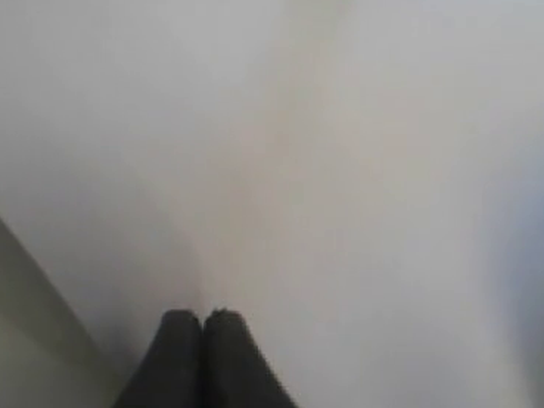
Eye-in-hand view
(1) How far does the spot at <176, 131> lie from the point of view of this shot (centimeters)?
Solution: About 13.7 cm from the camera.
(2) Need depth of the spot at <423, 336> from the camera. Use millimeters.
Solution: Estimated at 162 mm.
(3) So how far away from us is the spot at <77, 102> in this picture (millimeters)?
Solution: 126 mm.
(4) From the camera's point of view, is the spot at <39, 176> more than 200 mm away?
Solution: no
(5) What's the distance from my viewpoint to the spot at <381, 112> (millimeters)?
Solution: 170 mm or so.
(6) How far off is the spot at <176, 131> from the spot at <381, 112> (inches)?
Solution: approx 2.2 in
